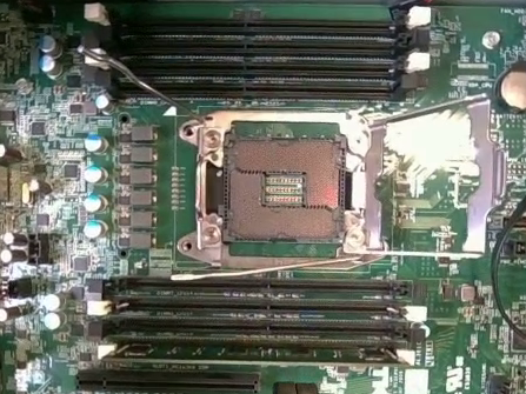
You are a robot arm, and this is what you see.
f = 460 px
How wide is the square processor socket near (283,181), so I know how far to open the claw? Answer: About 57 millimeters
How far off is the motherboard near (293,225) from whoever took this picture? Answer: About 226 millimeters
